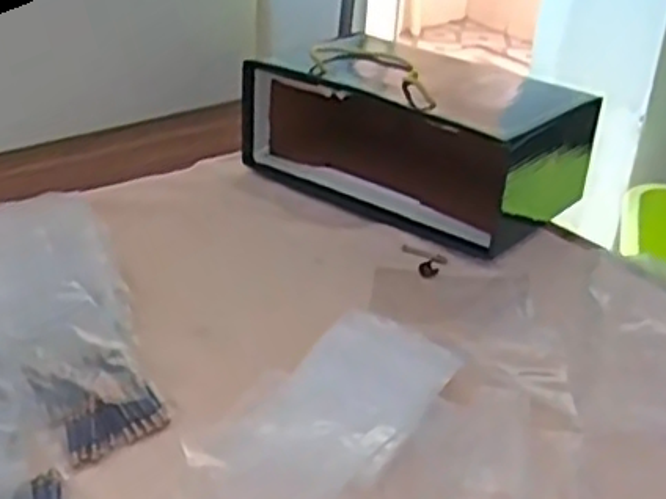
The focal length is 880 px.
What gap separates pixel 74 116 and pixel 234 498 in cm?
65.5

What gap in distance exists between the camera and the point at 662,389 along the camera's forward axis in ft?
1.83

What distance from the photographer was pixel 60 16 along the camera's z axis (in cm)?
102.8

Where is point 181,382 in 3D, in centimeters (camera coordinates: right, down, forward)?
(-9.5, 8.3, 55.8)

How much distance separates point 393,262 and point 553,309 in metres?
0.14

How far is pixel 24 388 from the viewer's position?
51.6 cm

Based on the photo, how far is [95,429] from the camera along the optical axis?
0.51 metres

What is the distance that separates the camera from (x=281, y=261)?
2.275ft

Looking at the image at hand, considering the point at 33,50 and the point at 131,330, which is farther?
the point at 33,50

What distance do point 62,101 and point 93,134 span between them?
0.168ft

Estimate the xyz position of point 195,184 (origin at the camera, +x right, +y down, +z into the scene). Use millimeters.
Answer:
(-122, -58, 790)

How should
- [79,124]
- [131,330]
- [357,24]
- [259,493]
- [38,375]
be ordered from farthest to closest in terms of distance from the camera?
1. [357,24]
2. [79,124]
3. [131,330]
4. [38,375]
5. [259,493]

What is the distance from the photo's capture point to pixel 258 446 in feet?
1.65

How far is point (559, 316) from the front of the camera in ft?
2.02

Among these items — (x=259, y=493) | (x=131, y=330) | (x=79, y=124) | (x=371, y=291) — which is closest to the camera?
(x=259, y=493)

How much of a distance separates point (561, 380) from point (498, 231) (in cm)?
20.6

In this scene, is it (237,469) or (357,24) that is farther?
(357,24)

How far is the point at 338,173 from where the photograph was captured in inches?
31.80

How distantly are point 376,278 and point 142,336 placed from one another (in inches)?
7.35

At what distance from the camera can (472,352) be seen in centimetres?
59.6

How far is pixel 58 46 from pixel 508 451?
0.75 metres

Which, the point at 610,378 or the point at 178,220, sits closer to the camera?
the point at 610,378

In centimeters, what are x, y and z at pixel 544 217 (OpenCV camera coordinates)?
(19.5, -3.0, 80.5)
